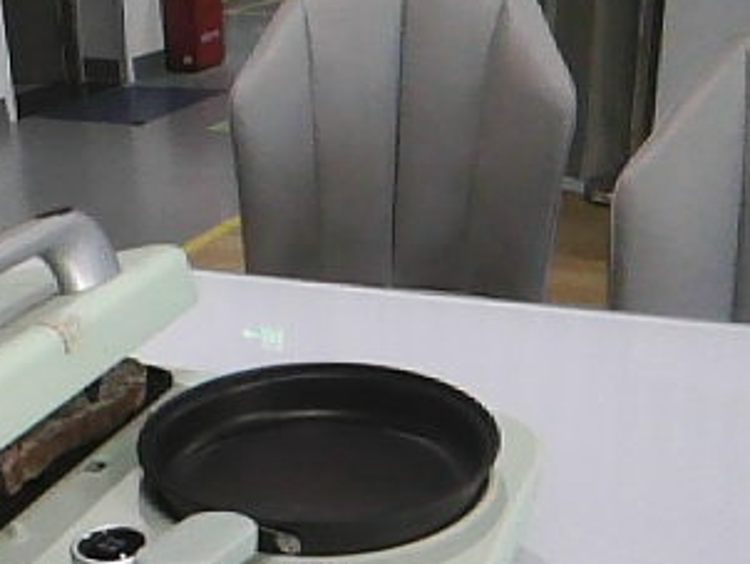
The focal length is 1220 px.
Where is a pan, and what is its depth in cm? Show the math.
Position in the image: (343, 455)
Edge pixels: (140, 458), (492, 458)
Size in the image = 492 − 140 = 352 px
True size ≈ 15.6 cm
Distance = focal length × true size ÷ size in the image = 1220 × 15.6 ÷ 352 = 54.1 cm
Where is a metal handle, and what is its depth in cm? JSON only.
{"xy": [68, 237], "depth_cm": 55.7}
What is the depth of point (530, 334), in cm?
87.8
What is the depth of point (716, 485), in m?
0.66
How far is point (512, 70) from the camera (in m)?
1.70
